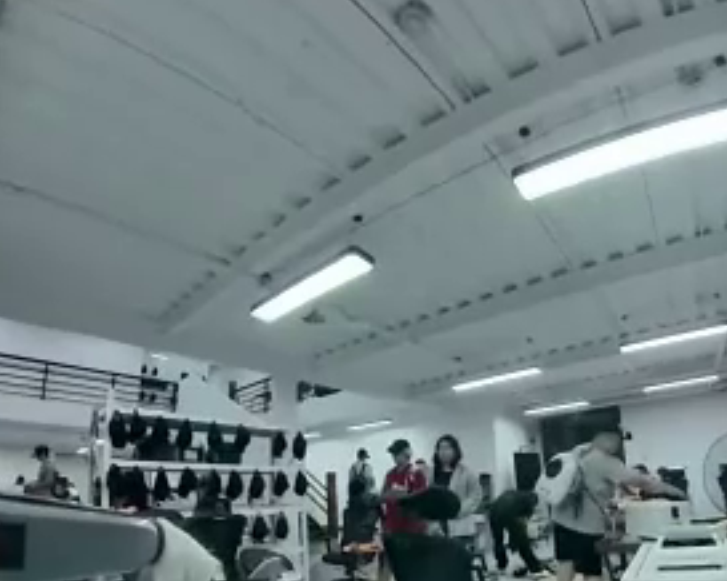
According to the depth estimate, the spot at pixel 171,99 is 1.9 m from the camera.
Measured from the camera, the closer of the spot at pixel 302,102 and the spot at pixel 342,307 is the spot at pixel 302,102.
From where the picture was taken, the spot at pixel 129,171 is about 2.3 m away.
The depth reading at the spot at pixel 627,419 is 4.4 m.
